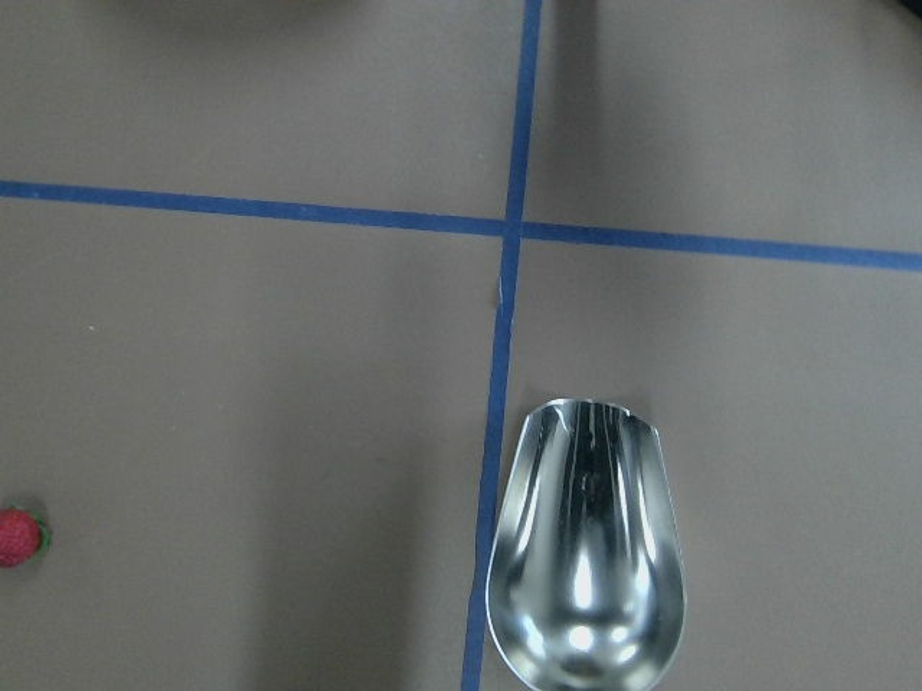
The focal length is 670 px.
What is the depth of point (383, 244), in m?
0.392
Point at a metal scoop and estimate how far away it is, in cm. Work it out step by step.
Position in the image: (584, 582)
Edge pixels: (494, 544), (677, 544)
Span in the image = 677 − 494 = 183 px
Real span ≈ 9.7 cm
Depth = focal length × real span / span in the image = 670 × 9.7 / 183 = 35.5 cm
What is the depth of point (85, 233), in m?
0.400
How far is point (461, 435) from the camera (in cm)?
37.9
